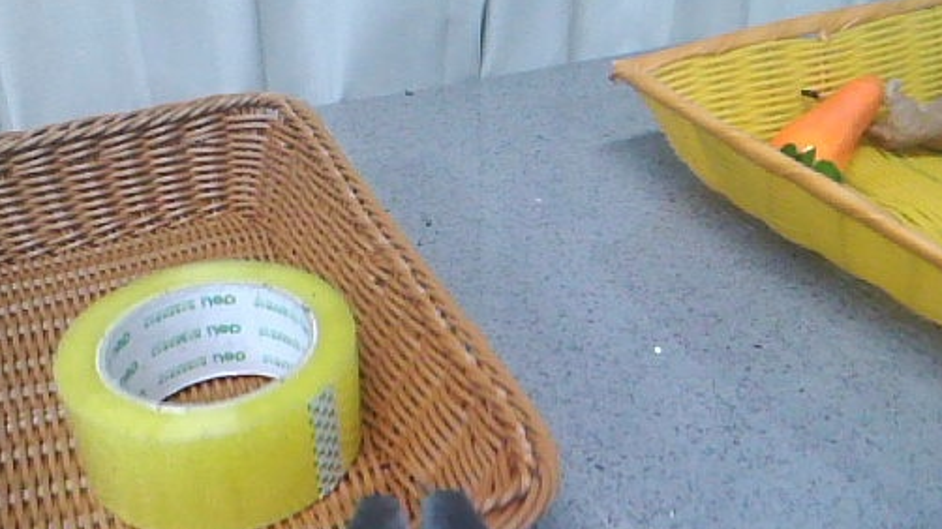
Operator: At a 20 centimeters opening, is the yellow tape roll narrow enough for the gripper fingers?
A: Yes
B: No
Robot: A
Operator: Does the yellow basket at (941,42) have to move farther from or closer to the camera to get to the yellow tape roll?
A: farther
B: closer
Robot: B
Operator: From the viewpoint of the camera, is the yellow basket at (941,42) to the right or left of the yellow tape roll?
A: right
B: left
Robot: A
